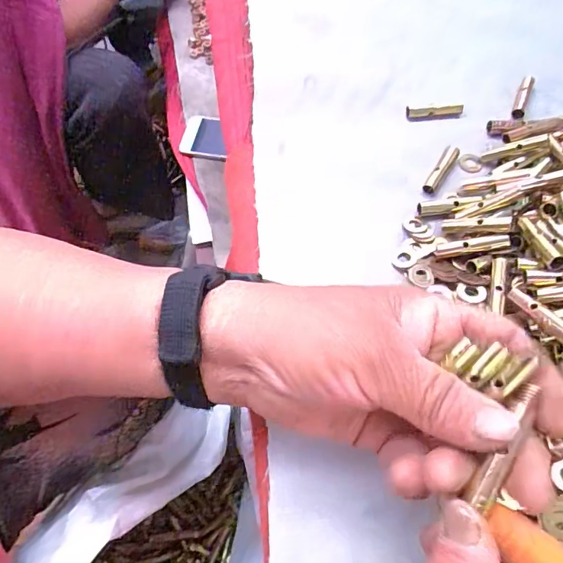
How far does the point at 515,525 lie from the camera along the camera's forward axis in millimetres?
160

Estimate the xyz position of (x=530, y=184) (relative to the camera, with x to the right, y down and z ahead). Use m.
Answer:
(0.166, -0.064, 0.305)

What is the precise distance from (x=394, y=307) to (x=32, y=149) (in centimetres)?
79.0

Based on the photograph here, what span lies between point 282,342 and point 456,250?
6.48 inches

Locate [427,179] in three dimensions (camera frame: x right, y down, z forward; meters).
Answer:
(0.104, -0.072, 0.326)

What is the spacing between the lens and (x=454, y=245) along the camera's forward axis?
29.7cm

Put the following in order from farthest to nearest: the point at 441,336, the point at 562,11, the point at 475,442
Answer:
the point at 562,11 > the point at 441,336 > the point at 475,442

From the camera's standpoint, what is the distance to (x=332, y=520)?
9.16 inches

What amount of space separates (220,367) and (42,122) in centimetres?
71.2

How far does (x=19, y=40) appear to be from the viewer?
0.66 meters

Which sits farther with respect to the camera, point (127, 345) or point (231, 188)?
point (231, 188)

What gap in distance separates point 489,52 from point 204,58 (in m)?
0.46

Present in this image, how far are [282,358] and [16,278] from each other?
0.16 m

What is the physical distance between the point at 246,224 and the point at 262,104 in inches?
4.07

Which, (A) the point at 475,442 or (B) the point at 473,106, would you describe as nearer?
(A) the point at 475,442

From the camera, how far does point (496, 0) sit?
1.399 feet

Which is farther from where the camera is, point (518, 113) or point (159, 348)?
point (518, 113)

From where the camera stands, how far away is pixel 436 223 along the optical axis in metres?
0.31

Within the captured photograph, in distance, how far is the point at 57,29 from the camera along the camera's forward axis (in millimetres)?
630

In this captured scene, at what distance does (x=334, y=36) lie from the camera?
392 millimetres

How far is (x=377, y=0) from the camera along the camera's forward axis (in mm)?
422

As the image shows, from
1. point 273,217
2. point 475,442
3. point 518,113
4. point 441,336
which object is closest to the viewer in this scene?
point 475,442

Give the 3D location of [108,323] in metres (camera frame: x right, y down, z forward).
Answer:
(-0.084, 0.020, 0.224)
